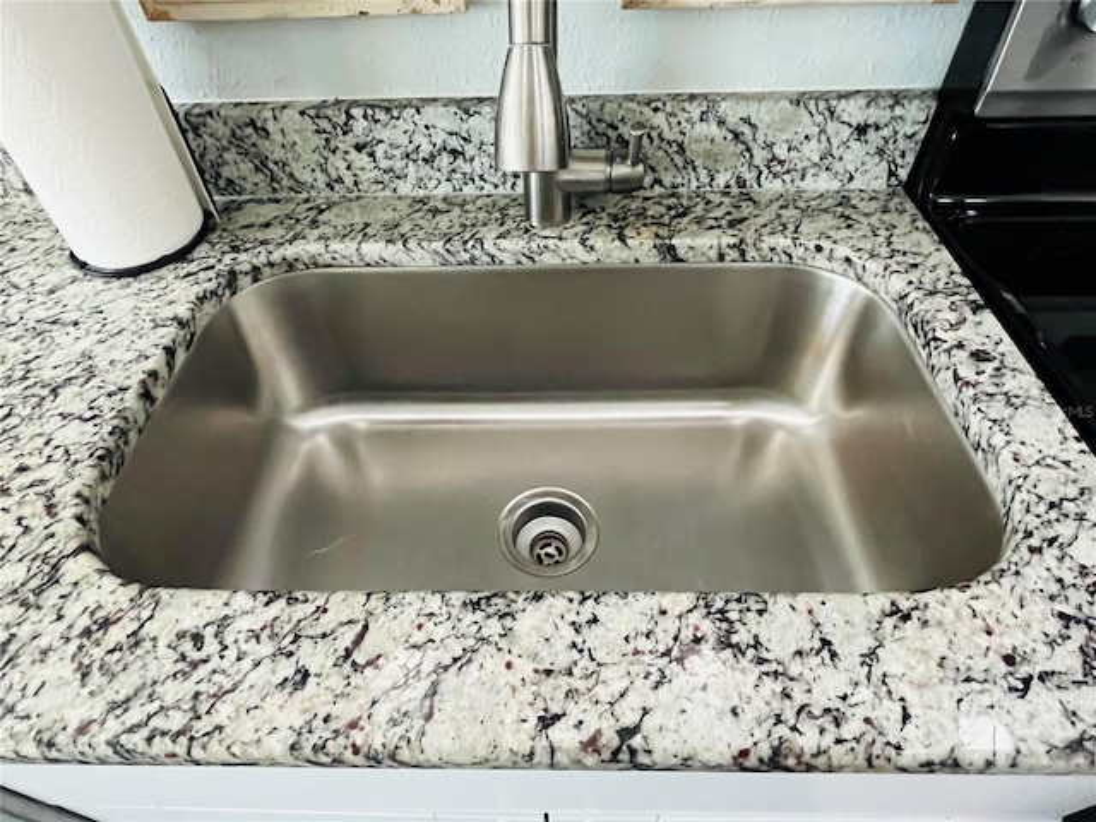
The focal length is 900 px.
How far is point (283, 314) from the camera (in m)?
0.97
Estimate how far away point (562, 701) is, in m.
0.59
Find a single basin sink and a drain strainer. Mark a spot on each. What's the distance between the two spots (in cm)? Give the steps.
Single basin sink: at (553, 442), depth ≈ 102.3 cm
Drain strainer: at (548, 531), depth ≈ 94.5 cm
Offset in the image plane ≈ 9.1 cm
Depth offset = 102.3 - 94.5 = 7.8 cm
Distance = √(offset in the image plane² + depth offset²) = √(9.1² + 7.8²) = 12.0 cm
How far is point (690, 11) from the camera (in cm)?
90.4
